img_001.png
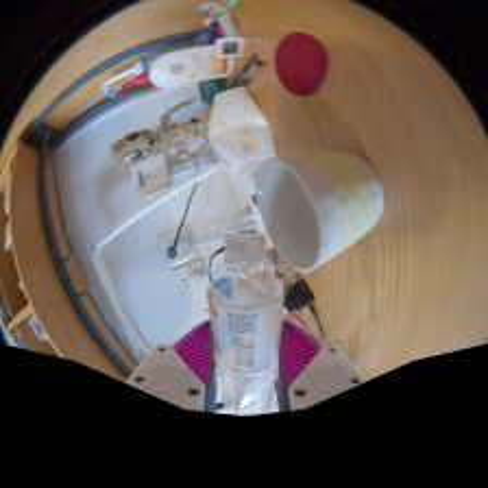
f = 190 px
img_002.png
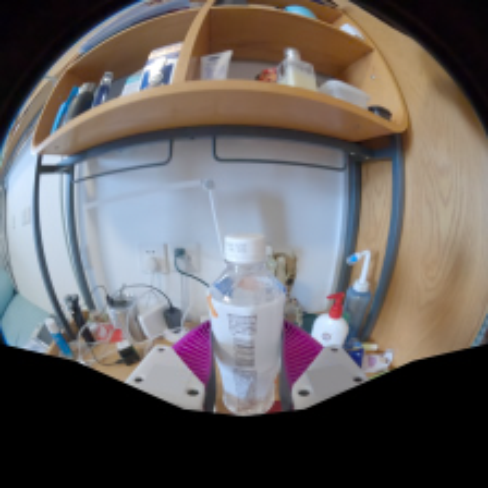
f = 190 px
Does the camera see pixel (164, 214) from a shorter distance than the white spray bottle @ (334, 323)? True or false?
false
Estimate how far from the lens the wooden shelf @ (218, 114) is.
about 25.3 centimeters
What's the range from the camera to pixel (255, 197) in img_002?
about 47.4 centimeters
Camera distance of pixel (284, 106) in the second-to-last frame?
about 18.3 centimeters
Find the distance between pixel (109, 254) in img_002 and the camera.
about 46.2 centimeters
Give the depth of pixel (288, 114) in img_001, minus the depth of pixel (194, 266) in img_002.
-30.9 centimeters
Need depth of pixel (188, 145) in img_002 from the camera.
about 42.1 centimeters
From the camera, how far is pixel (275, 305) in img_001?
about 10.1 centimeters
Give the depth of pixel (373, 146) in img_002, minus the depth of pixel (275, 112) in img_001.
12.2 centimeters
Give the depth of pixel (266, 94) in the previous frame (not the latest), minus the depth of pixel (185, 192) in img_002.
-25.2 centimeters
